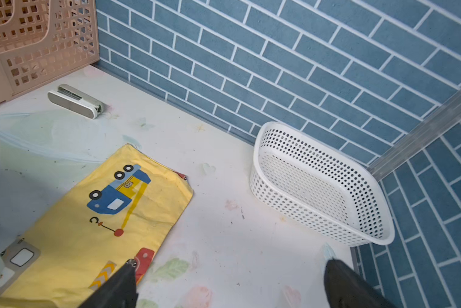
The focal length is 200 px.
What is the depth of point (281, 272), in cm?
40.6
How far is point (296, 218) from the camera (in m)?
0.481
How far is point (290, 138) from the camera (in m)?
0.596
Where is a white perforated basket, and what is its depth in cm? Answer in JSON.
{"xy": [320, 191], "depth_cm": 58.8}
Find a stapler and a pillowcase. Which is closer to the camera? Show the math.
Stapler: pixel (76, 101), depth ≈ 46.3 cm
Pillowcase: pixel (121, 216), depth ≈ 36.2 cm
Comparison: 36.2 < 46.3
Closer to the camera: pillowcase
